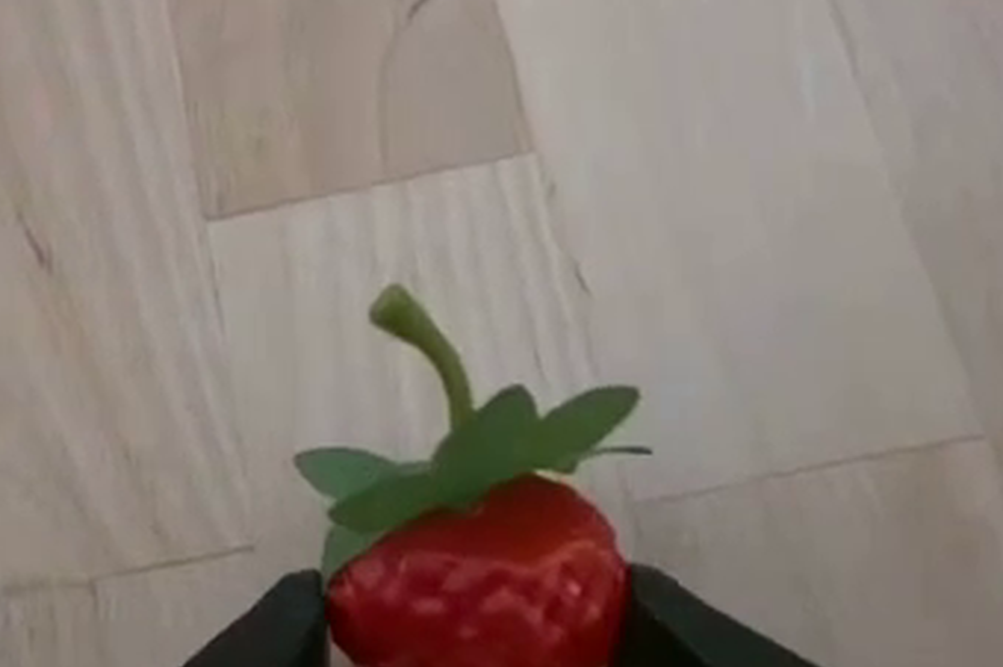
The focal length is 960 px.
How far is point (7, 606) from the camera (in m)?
0.121
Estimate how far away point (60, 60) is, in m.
0.140
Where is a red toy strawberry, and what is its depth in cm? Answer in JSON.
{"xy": [473, 565], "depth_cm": 9.2}
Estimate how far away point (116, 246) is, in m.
0.133
